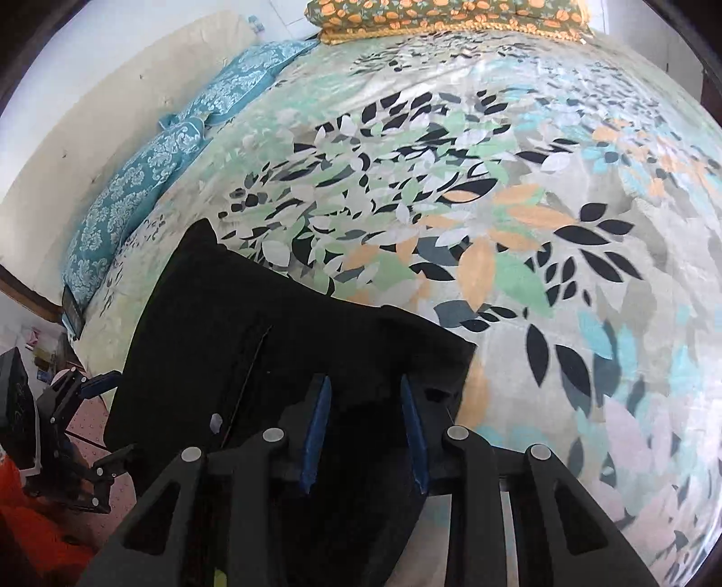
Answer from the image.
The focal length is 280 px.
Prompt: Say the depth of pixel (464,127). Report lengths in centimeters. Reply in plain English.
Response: Pixel (464,127) is at a depth of 24.8 centimeters.

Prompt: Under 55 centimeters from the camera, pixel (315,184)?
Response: Yes

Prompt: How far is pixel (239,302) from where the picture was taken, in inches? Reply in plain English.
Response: In this image, the depth of pixel (239,302) is roughly 7.2 inches.

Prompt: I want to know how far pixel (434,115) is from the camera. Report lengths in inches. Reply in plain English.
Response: The camera is separated from pixel (434,115) by 10.8 inches.

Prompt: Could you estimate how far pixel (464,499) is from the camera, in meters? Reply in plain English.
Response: Seen from the camera, pixel (464,499) lies at a depth of 0.051 meters.

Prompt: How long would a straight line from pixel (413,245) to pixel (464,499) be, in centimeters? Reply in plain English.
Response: The 3D distance between pixel (413,245) and pixel (464,499) comes to 17.6 centimeters.

